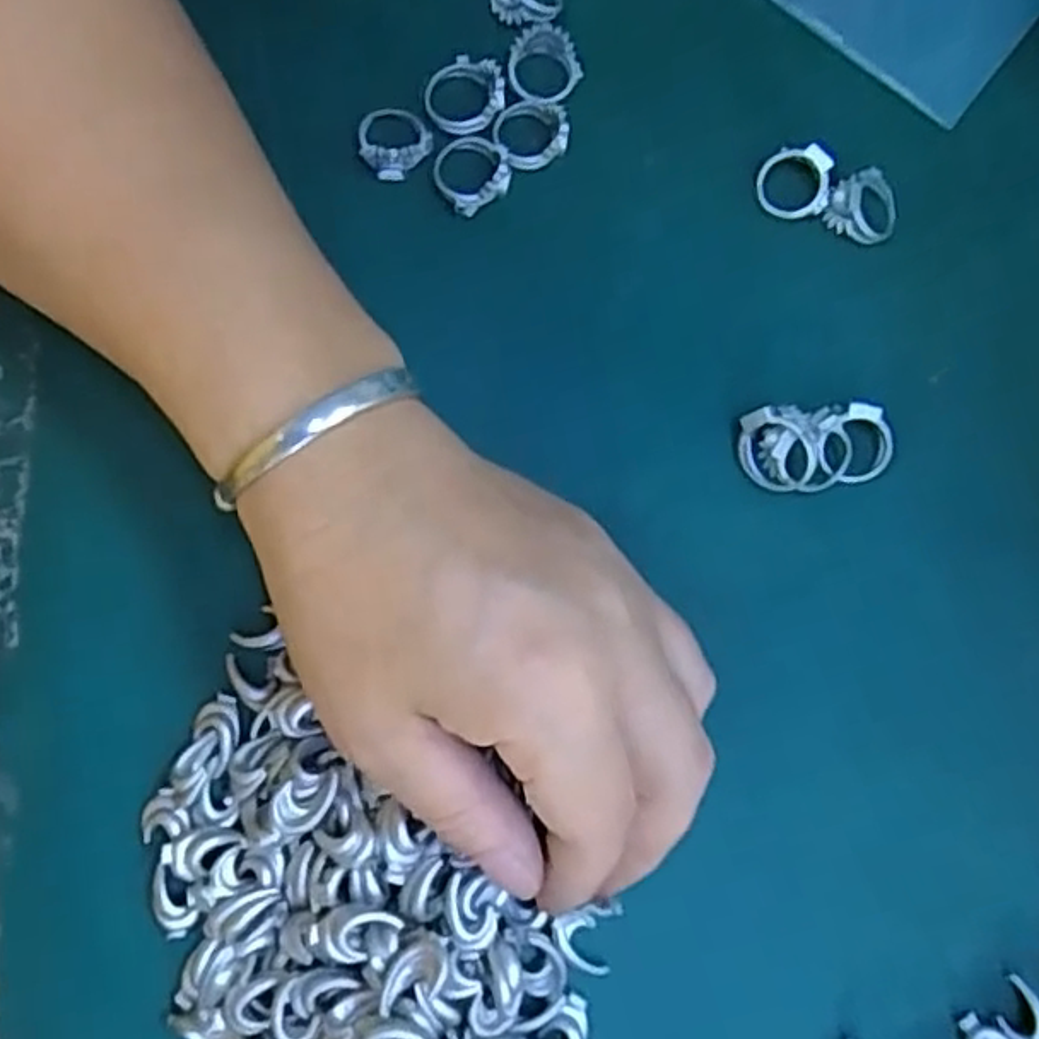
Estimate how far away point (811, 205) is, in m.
0.29
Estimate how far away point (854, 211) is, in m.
0.29
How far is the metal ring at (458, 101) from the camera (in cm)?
29.3
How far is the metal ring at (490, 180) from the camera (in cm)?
29.0
